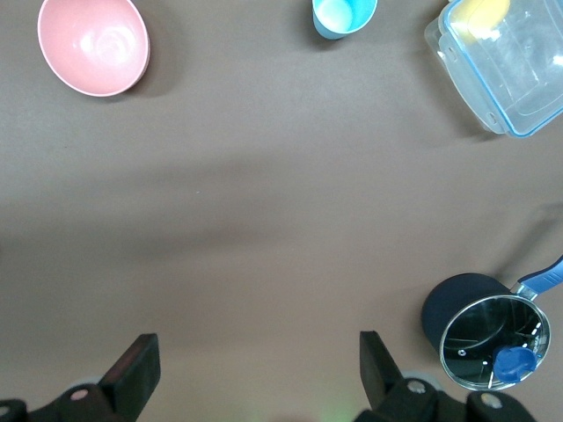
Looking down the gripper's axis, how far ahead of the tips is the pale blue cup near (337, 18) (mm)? 333mm.
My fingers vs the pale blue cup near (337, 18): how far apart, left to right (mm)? Right by 87mm.
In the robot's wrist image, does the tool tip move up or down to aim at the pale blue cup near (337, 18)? Up.
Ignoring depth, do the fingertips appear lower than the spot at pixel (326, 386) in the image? No.
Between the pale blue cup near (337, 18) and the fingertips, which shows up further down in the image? The fingertips.
